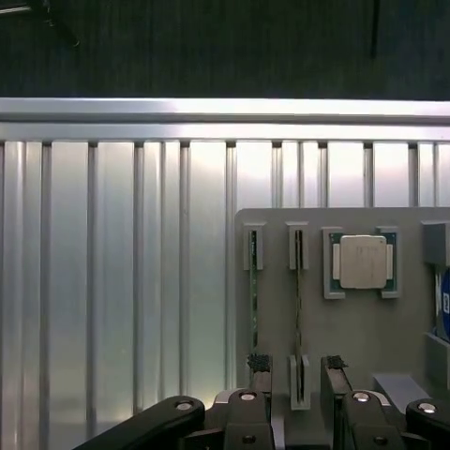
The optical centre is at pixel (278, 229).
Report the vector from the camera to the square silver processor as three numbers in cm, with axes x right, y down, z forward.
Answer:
(6.9, 2.7, 29.9)
